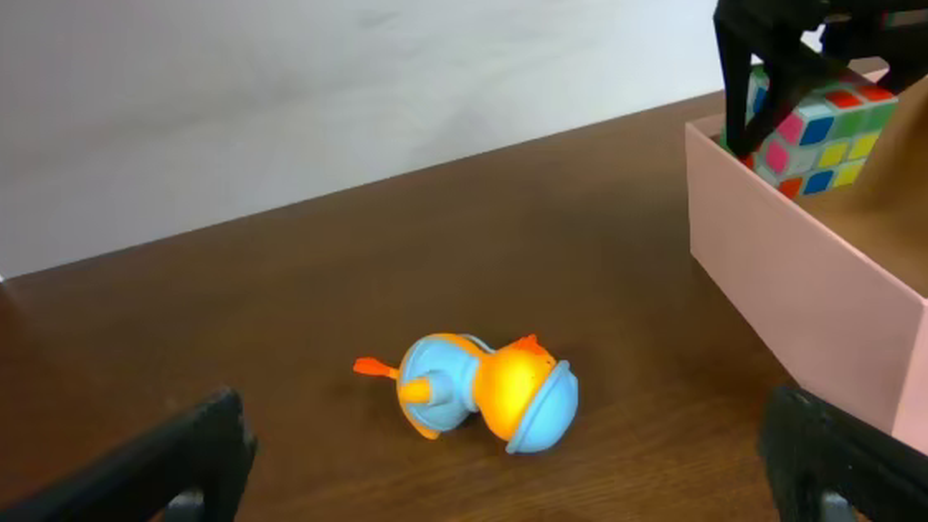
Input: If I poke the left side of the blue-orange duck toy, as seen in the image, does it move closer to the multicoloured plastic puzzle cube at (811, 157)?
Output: yes
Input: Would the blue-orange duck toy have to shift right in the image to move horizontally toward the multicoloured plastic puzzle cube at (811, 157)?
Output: yes
